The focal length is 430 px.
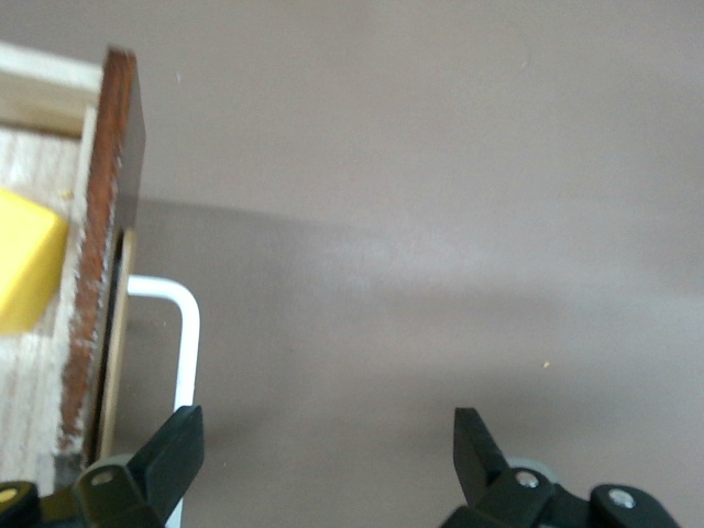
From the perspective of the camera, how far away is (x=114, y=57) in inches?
5.94

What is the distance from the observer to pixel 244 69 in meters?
0.344

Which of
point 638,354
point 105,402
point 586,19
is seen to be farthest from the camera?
point 586,19

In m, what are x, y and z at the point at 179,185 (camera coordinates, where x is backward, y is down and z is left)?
(-0.321, -0.063, 0.133)

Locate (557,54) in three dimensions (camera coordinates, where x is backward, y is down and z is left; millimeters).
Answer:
(-449, -228, -214)

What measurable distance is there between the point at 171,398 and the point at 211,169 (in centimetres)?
17.3

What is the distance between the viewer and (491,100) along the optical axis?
416mm

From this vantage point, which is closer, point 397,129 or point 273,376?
point 273,376

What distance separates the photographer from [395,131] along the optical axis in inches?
14.98

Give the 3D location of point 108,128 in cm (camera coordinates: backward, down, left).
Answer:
(-14.9, -4.9, 8.7)

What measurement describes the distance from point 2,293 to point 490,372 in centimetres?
34.8

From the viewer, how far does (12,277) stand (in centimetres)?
17.1

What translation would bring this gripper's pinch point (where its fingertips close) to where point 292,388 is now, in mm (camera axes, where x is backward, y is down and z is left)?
(-165, 31, 39)

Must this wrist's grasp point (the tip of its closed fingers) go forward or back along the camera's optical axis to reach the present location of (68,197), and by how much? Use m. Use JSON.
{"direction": "forward", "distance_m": 0.036}

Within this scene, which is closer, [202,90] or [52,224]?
[52,224]

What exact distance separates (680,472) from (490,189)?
13.87 inches

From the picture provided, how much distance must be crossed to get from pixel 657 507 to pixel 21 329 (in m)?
0.245

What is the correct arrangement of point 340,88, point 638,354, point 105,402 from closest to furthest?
point 105,402, point 340,88, point 638,354

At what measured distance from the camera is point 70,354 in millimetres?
136

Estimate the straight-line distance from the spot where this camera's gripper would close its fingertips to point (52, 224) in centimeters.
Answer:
14.3

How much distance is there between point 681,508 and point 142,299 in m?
0.546

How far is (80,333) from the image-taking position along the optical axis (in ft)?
0.451

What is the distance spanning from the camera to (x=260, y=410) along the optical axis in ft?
1.051

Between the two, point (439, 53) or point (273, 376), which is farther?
point (439, 53)

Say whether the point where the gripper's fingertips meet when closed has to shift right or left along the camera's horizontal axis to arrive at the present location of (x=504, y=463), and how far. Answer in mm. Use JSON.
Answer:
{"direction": "right", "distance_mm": 51}

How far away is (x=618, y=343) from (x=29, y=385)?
18.98 inches

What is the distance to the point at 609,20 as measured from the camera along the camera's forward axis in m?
0.478
